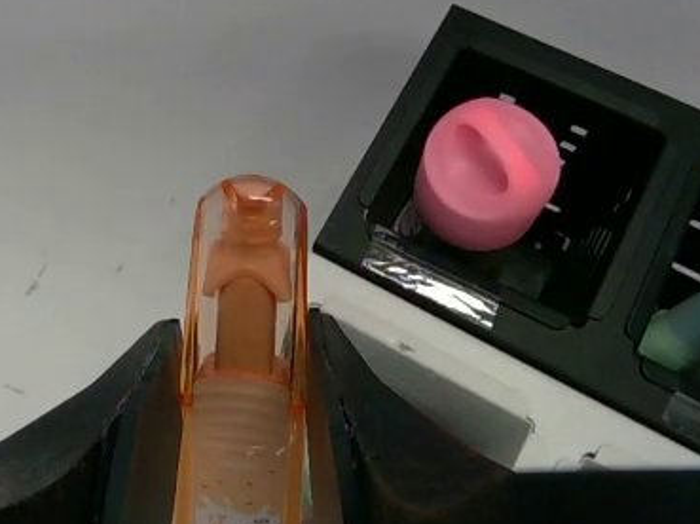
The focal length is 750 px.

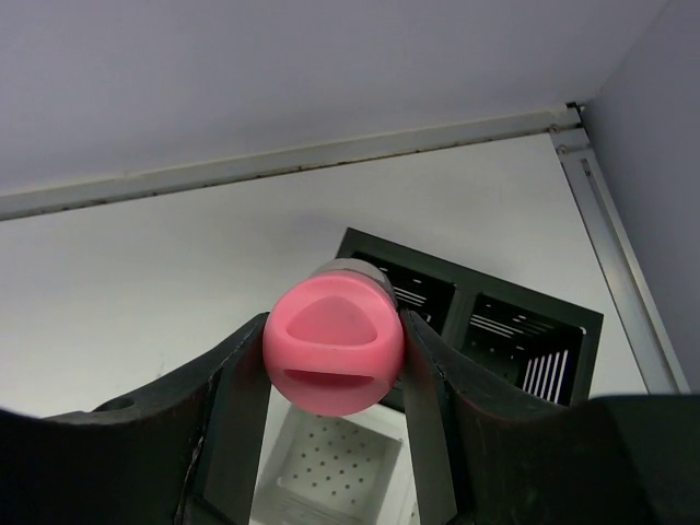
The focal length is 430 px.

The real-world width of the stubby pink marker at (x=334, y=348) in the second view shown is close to 4.2 cm.
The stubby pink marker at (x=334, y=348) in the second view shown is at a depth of 12.6 cm.
